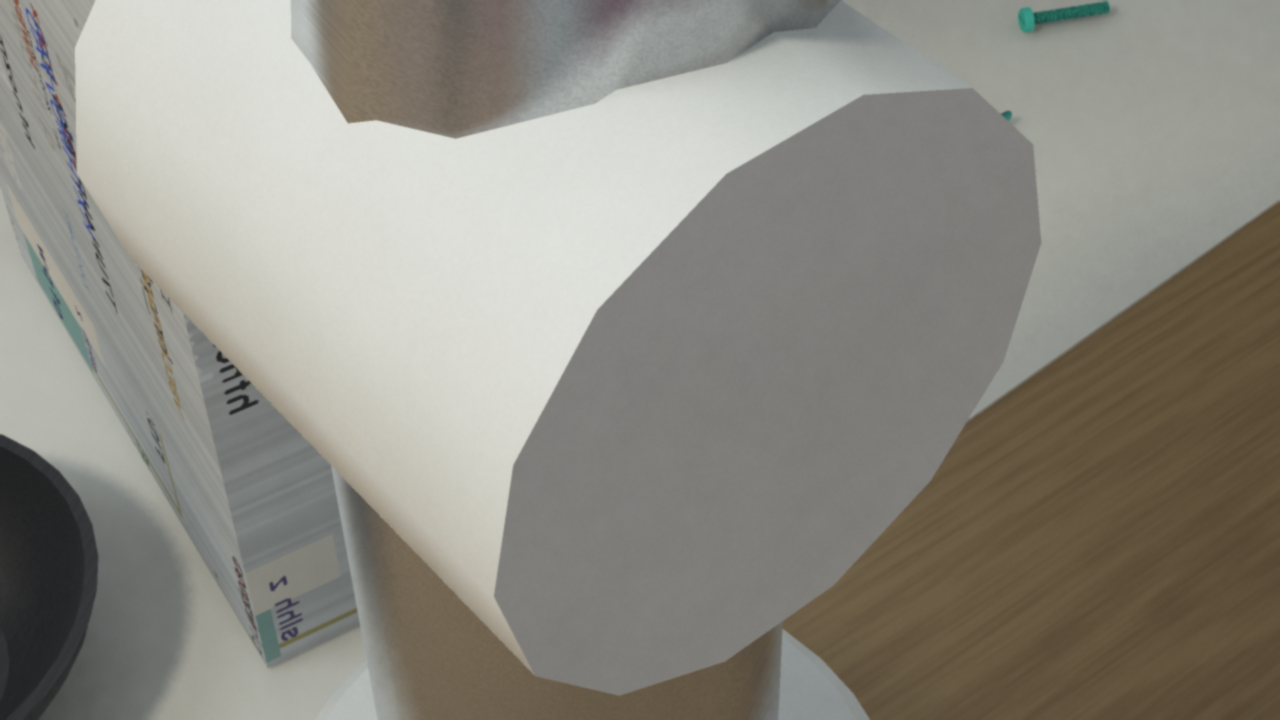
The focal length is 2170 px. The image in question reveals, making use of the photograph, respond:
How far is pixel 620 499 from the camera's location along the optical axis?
0.279 metres

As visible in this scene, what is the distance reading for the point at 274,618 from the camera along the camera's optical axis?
19.65 inches

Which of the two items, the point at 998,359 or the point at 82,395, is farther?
the point at 82,395

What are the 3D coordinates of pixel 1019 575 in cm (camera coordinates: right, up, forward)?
(9.2, -5.2, 52.7)

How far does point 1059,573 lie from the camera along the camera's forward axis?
1.728 feet

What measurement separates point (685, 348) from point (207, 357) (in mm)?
191

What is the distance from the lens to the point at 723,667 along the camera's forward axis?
1.182ft

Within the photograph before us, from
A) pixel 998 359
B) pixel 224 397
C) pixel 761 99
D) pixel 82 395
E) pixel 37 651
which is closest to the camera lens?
pixel 761 99

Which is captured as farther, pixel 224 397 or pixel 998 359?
pixel 224 397

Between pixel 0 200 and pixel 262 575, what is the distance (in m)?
0.197

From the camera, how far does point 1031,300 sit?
0.591 metres

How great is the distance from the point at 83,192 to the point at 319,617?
0.113 metres

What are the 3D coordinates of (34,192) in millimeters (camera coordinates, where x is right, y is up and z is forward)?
(-150, 42, 539)

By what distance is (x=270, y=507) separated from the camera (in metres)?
0.475

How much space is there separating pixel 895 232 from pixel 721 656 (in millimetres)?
74

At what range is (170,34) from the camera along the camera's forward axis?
0.996ft

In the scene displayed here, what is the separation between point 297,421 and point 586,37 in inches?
3.32

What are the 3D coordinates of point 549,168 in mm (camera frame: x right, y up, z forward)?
(-11, 23, 264)

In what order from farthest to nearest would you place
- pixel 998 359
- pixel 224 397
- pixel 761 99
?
pixel 224 397 > pixel 998 359 > pixel 761 99

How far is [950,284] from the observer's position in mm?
303

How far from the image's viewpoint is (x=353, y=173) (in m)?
0.279

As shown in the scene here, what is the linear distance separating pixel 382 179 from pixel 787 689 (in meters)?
0.217

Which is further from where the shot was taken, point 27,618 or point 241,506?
point 27,618
